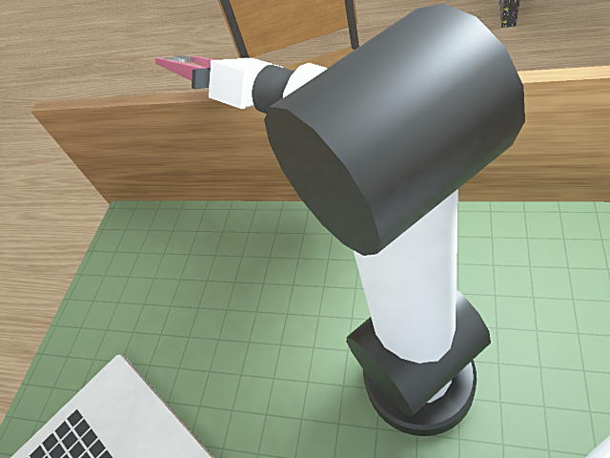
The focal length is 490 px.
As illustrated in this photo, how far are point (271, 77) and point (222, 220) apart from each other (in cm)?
33.7

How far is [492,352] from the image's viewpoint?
0.575 m

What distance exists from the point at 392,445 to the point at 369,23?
2460 mm

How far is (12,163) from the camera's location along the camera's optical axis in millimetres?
2530

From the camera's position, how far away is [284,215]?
0.764 metres

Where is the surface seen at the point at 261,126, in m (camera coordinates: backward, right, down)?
(-0.653, -0.058, -0.137)

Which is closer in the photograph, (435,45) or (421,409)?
(435,45)

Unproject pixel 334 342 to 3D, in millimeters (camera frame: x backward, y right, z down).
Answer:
(-624, 37, 144)

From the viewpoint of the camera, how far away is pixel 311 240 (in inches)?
28.53

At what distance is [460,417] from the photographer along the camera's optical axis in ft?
1.704

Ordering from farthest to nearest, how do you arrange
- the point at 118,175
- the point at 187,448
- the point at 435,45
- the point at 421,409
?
1. the point at 118,175
2. the point at 187,448
3. the point at 421,409
4. the point at 435,45

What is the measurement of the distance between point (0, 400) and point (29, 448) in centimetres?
136.6

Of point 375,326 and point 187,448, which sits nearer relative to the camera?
point 375,326

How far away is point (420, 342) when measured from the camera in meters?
0.399

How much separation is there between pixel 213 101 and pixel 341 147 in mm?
455

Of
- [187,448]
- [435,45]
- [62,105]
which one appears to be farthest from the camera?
[62,105]

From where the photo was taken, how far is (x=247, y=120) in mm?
649

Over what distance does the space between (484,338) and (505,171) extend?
0.908 ft

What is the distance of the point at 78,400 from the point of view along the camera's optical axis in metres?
0.638

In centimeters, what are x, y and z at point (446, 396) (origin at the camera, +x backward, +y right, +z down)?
(-52.4, 15.2, 17.9)

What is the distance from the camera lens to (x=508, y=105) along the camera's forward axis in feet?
0.794

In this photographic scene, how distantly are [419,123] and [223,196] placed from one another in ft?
1.981
